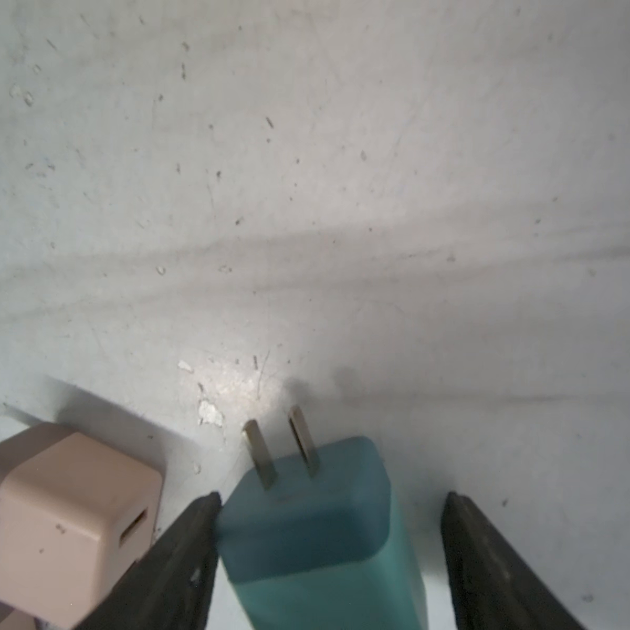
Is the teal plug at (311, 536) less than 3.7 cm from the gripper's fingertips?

yes

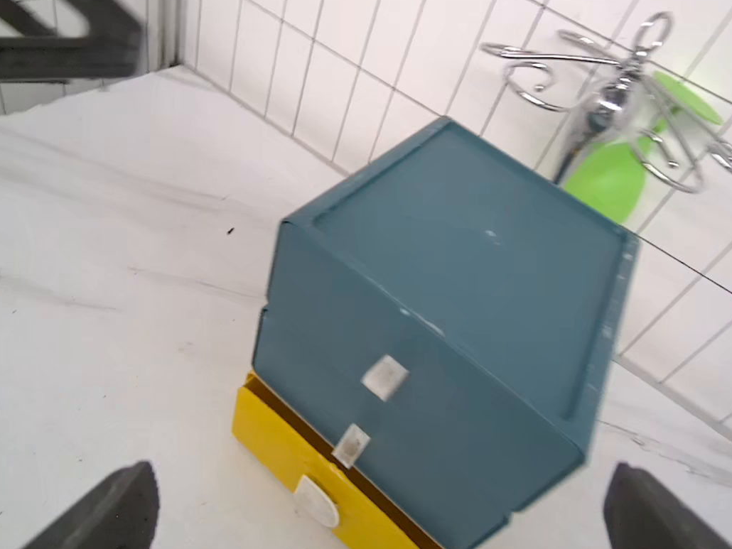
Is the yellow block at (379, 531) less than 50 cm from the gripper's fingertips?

yes

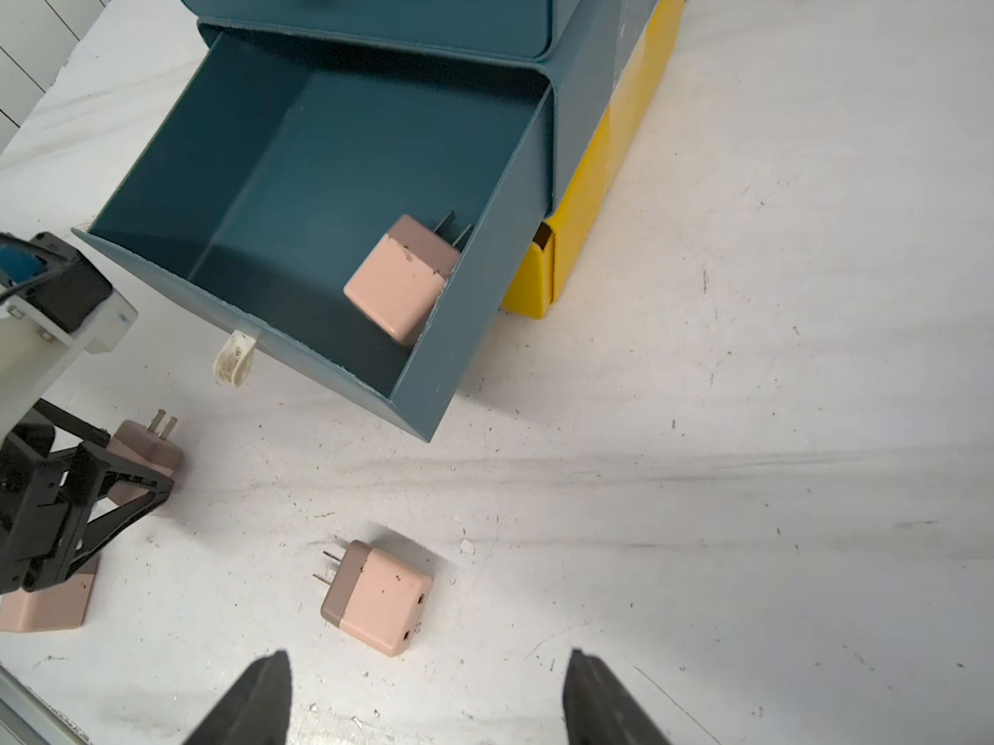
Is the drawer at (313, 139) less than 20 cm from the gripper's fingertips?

no

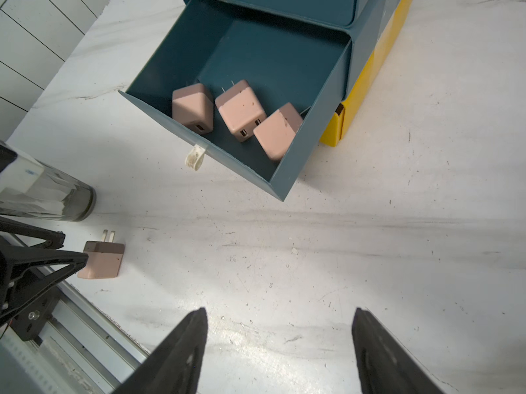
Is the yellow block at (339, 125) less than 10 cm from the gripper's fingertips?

no

